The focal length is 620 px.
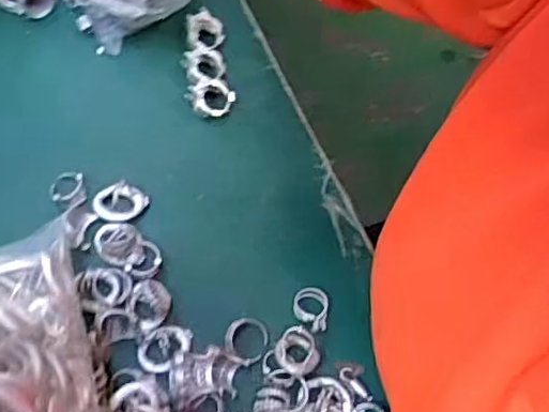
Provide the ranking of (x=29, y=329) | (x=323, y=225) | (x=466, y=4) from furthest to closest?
(x=323, y=225)
(x=29, y=329)
(x=466, y=4)

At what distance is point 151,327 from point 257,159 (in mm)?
144

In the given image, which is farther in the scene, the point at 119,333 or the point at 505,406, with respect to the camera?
the point at 119,333

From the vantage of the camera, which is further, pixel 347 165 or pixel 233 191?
pixel 347 165

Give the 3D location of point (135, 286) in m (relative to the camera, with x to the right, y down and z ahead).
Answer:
(-0.093, 0.054, 0.410)

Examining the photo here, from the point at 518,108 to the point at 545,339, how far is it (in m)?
0.081

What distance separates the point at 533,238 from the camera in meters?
0.224

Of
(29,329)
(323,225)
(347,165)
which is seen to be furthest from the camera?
(347,165)

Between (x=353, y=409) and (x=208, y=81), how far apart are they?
0.829 feet

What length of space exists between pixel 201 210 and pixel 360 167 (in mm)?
761

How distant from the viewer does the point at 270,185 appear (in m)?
0.448

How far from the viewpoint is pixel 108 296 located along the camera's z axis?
406 mm

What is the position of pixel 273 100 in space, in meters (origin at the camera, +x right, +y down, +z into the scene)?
(-0.001, -0.081, 0.481)

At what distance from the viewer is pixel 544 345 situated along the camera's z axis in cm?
22.2

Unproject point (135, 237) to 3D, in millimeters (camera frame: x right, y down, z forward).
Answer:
(-95, 21, 416)

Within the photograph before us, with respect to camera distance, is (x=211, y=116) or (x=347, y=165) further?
(x=347, y=165)

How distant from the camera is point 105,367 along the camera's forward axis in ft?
1.233

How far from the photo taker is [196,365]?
0.375 m

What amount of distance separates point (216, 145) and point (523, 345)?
287 millimetres

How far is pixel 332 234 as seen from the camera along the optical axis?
44.2 cm

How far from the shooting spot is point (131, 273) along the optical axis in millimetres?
409

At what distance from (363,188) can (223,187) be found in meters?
0.764

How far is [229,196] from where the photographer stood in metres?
0.442
